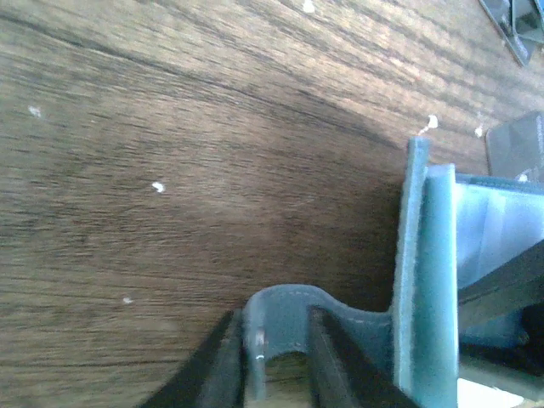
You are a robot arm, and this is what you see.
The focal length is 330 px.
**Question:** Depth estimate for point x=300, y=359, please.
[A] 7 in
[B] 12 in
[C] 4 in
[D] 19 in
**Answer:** [C]

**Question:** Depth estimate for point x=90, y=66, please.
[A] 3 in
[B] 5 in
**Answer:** [A]

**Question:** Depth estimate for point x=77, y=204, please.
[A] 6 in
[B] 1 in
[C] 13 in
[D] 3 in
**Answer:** [D]

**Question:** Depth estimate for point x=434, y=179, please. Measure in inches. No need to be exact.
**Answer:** 4 in

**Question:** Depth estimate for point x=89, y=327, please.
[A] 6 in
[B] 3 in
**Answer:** [B]

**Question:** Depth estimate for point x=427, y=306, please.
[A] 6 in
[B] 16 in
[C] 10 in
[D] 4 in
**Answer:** [D]

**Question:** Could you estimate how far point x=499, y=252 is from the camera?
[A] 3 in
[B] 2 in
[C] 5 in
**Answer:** [C]

